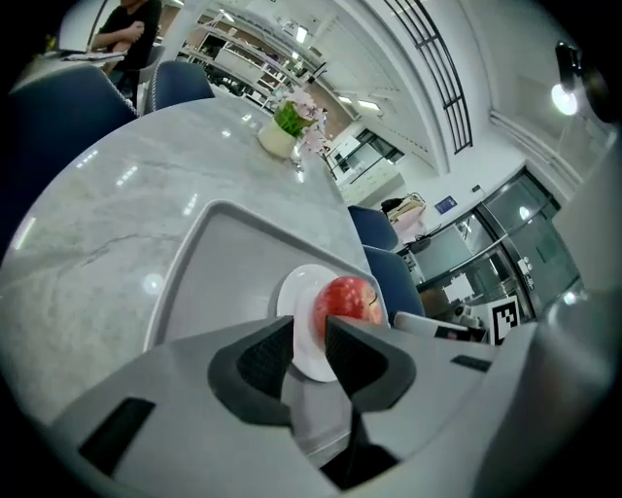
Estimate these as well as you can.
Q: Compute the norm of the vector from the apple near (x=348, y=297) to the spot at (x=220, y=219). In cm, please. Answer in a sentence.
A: From the apple near (x=348, y=297) to the spot at (x=220, y=219) it is 16.8 centimeters.
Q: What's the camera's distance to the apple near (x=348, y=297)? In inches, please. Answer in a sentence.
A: Seen from the camera, the apple near (x=348, y=297) lies at a depth of 5.5 inches.
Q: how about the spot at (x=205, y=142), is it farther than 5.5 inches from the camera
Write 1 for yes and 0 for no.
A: 1
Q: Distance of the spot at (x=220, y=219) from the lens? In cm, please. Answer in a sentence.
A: The depth of the spot at (x=220, y=219) is 15.8 centimeters.
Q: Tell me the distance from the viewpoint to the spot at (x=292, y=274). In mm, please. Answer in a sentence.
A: The estimated depth of the spot at (x=292, y=274) from the camera is 180 millimeters.
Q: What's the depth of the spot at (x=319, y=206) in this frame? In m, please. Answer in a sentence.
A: The distance between the lens and the spot at (x=319, y=206) is 0.422 meters.
